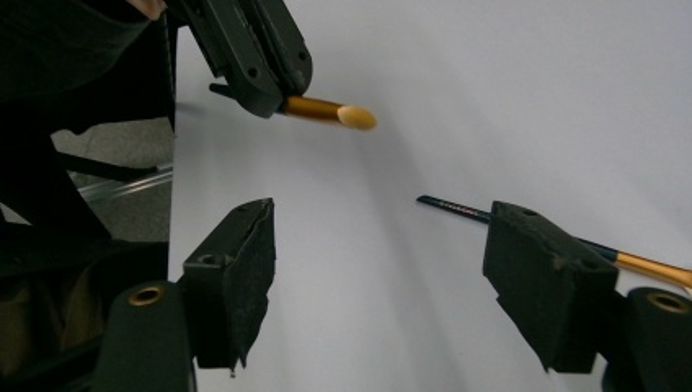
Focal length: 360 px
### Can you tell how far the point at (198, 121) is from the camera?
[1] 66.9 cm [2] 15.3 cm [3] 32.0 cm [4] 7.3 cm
[3] 32.0 cm

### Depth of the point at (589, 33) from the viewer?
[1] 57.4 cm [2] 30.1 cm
[2] 30.1 cm

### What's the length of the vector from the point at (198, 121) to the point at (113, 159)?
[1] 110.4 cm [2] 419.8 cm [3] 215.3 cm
[1] 110.4 cm

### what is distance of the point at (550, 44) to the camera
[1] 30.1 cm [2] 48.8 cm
[1] 30.1 cm

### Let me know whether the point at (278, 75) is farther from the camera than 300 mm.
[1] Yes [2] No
[2] No

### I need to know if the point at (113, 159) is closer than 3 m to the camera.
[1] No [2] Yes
[2] Yes

